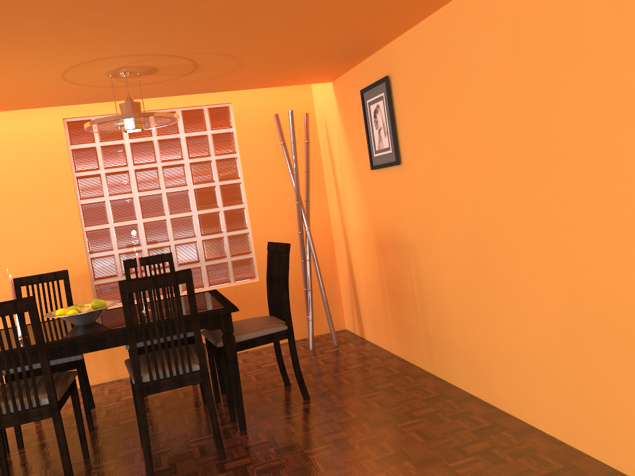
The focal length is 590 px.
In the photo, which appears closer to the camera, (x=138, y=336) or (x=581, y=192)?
(x=581, y=192)

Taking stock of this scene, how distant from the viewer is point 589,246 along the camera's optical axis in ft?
6.13

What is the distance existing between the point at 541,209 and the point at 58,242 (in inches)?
116

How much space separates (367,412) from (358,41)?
5.74 ft

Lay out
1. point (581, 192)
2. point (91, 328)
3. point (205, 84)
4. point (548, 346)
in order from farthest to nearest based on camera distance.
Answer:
point (205, 84)
point (91, 328)
point (548, 346)
point (581, 192)

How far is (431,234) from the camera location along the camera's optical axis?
9.33ft

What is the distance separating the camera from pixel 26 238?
365 centimetres

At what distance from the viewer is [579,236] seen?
1902mm

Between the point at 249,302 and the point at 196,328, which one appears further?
the point at 249,302

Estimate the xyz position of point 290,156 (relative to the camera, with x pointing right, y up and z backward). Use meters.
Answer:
(-0.19, 0.58, -4.15)

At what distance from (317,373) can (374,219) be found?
957 mm

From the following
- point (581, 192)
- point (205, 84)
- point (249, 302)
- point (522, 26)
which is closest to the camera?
point (581, 192)

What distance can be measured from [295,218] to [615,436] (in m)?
2.65

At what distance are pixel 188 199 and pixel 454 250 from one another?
2.00 meters

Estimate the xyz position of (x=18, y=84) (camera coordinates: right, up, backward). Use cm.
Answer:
(-138, 71, -269)

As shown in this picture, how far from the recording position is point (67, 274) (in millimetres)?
3271

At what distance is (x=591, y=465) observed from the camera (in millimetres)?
1964

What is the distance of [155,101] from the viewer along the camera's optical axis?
12.7ft

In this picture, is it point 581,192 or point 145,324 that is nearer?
point 581,192

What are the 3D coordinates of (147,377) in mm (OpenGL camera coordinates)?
(-683, -558, -2354)

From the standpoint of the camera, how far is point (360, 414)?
8.80 ft

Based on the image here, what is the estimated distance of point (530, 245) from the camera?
2.15m

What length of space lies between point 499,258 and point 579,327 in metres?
0.46
